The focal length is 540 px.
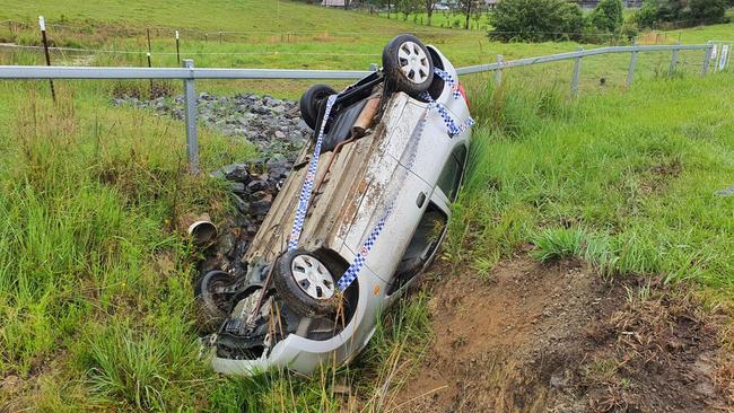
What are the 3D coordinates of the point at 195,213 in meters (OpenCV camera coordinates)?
(-1.39, 0.06, 4.42)

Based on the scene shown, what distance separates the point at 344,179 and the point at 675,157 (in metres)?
3.31

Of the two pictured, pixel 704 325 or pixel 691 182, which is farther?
pixel 691 182

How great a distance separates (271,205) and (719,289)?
10.8 feet

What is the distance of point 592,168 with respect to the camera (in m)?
4.94

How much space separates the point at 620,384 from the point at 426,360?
1250 mm

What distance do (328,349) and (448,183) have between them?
1.87m

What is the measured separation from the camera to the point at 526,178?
15.7 feet

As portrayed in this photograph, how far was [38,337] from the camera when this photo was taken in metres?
3.01

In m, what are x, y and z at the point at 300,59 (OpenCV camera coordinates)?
(-2.90, -6.46, 23.88)

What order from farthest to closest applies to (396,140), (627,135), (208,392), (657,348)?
(627,135) > (396,140) > (208,392) > (657,348)

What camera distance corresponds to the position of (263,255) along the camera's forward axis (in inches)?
155

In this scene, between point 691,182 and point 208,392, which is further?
point 691,182

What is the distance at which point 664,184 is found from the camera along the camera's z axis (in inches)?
181

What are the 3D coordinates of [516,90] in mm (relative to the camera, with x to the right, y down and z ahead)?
(1856, -1435, 6750)

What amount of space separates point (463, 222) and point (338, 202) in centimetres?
107

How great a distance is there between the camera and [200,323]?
360cm

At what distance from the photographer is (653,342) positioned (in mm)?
2666

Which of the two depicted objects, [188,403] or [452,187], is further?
[452,187]

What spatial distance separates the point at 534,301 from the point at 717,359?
0.99 metres

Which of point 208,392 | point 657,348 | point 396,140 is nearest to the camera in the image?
point 657,348

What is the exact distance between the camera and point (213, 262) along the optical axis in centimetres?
439

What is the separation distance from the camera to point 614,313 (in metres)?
2.89
